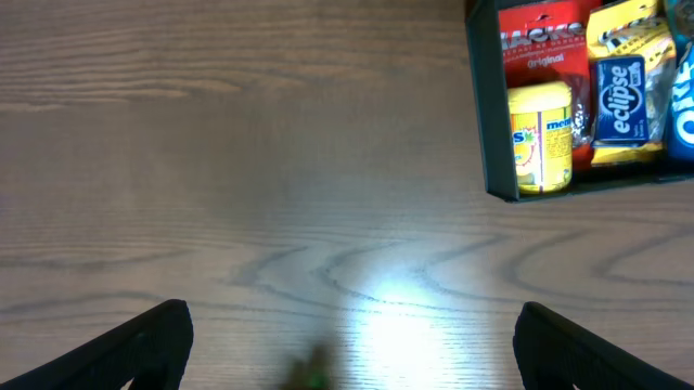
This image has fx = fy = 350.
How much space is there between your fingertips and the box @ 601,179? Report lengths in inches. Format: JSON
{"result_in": 12.9}
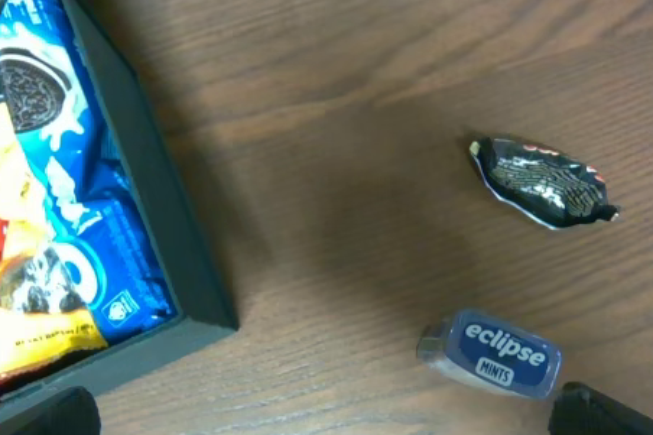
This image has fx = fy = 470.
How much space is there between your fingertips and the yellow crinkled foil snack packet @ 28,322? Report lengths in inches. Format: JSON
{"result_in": 7.0}
